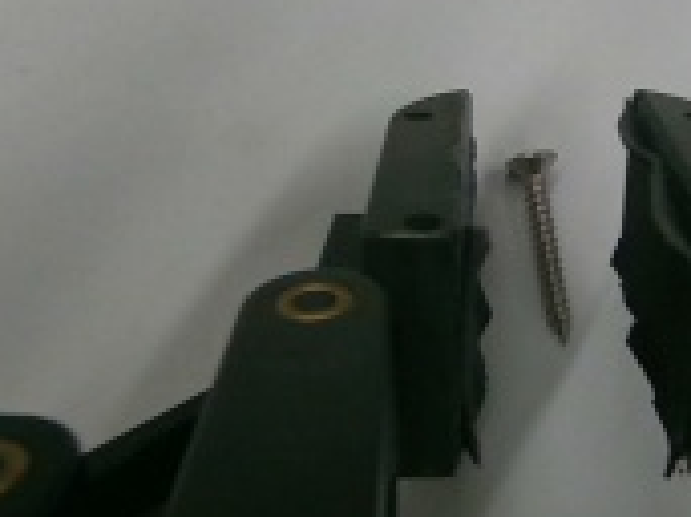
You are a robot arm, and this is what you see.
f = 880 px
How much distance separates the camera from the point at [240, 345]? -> Somewhere near 7.3 centimetres.
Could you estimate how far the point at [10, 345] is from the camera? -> Around 10.7 centimetres.
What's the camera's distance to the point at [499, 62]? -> 12.1 centimetres from the camera.
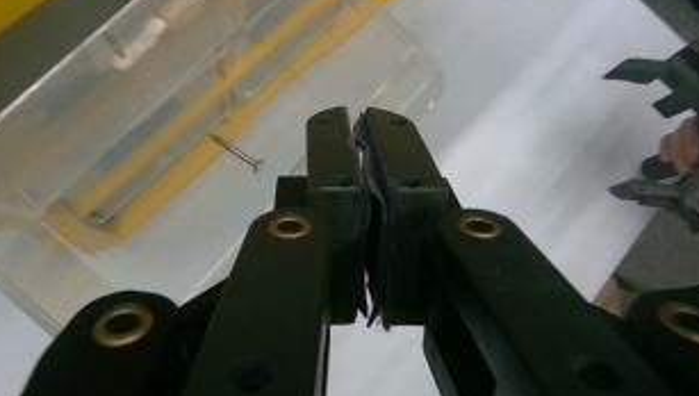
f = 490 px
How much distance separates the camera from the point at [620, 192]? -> Somewhere near 37.4 centimetres.
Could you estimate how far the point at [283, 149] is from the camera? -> Around 42.6 centimetres.
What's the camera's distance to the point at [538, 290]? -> 6.6 centimetres from the camera.
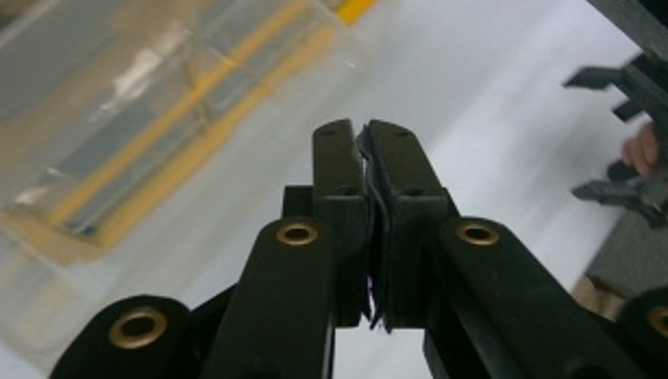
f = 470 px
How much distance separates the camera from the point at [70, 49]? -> Somewhere near 15.3 centimetres.
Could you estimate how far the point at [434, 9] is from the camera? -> Around 49.0 centimetres.
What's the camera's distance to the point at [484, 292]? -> 6.4 centimetres from the camera.
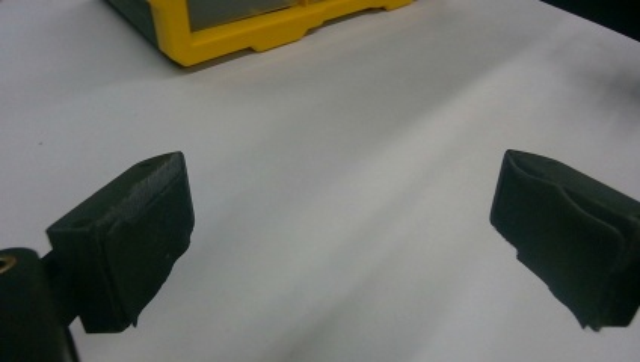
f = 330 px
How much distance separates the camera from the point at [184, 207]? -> Somewhere near 8.4 centimetres.
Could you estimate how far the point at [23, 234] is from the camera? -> Around 14.9 centimetres.
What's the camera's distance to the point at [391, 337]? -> 14.9 centimetres from the camera.
